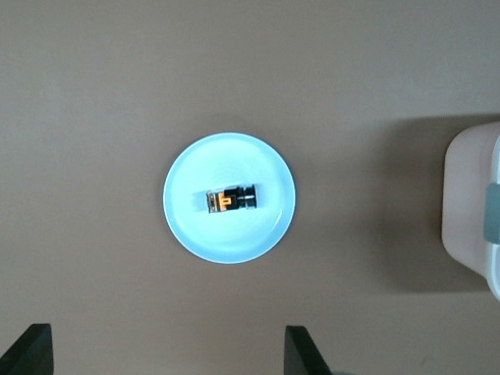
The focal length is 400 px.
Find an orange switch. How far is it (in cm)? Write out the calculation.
Position in the image: (231, 198)
Edges: (206, 202), (255, 195)
Size in the image = √((255 − 206)² + (202 − 195)²) = 49 px
Actual size ≈ 6.6 cm
Depth = focal length × actual size ÷ size in the image = 400 × 6.6 ÷ 49 = 53.9 cm
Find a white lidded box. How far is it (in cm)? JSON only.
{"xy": [477, 204], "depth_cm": 46.8}
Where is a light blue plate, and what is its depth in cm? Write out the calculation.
Position in the image: (201, 229)
Edges: (163, 198), (295, 198)
Size in the image = 295 − 163 = 132 px
Actual size ≈ 18.6 cm
Depth = focal length × actual size ÷ size in the image = 400 × 18.6 ÷ 132 = 56.4 cm
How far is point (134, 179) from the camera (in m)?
0.57
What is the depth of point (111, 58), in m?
0.55
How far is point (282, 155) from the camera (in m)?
0.56
